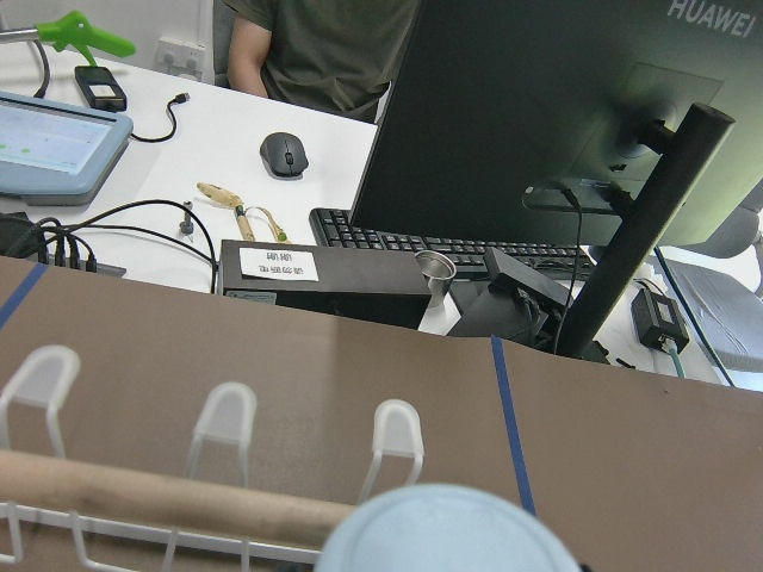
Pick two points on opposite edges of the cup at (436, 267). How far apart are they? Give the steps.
Physical size ≈ 6.3 cm
Edge pixels: (432, 250), (444, 296)
Size in the image = sqrt((444 - 432)^2 + (296 - 250)^2) = 48 px
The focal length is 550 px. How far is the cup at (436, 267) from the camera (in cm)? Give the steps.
Depth = focal length * physical size / size in the image = 550 * 6.3 / 48 = 72.2 cm
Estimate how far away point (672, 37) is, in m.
0.486
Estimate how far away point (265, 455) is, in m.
0.374
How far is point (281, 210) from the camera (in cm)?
78.8
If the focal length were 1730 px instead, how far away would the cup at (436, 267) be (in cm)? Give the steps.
Depth = focal length * physical size / size in the image = 1730 * 6.3 / 48 = 227.1 cm
